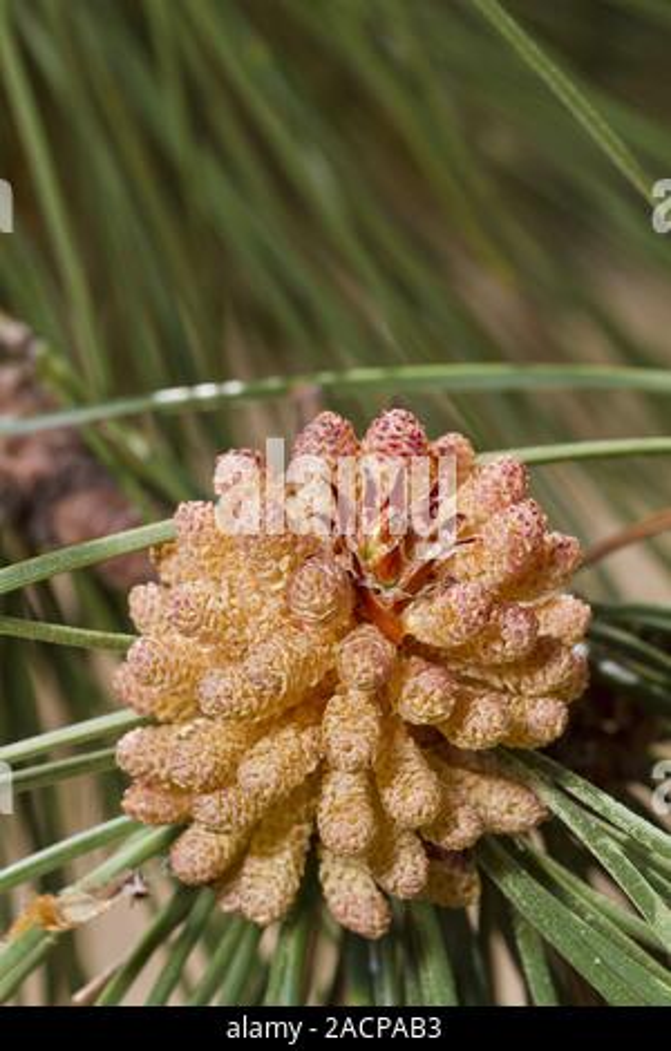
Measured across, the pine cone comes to 5 cm.
